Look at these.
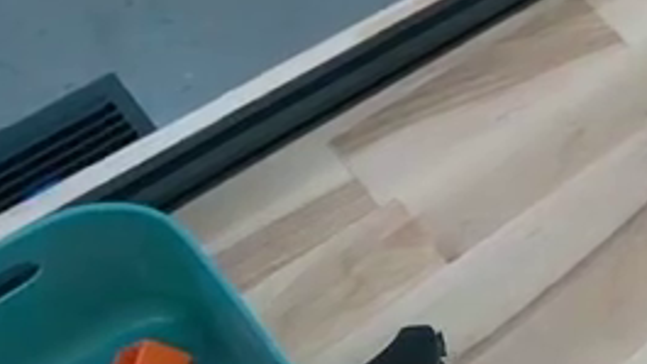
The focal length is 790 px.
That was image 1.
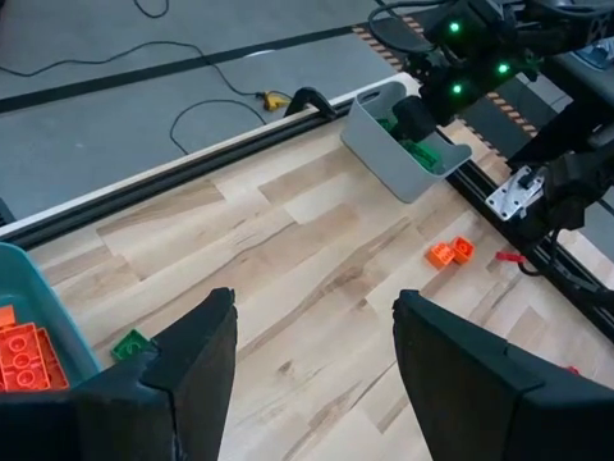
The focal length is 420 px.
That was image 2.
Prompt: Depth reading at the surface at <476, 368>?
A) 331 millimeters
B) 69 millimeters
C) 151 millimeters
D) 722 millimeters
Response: B)

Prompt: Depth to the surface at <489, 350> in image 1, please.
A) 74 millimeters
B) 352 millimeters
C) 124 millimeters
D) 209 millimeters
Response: B)

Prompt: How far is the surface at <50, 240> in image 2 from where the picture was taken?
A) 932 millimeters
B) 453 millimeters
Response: B)

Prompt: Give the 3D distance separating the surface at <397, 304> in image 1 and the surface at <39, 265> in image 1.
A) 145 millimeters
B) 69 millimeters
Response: A)

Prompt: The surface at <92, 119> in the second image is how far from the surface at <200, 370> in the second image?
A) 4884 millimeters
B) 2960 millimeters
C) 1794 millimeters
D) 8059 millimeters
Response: C)

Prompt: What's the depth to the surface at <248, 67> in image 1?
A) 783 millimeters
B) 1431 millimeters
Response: B)

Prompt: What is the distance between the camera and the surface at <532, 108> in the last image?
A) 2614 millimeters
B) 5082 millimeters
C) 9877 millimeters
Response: A)

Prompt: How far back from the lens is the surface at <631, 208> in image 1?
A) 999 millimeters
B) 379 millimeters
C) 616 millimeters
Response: B)

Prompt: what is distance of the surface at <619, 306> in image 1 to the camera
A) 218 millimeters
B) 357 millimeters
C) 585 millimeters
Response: B)

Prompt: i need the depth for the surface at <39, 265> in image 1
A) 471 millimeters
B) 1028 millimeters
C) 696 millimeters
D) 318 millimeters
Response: D)

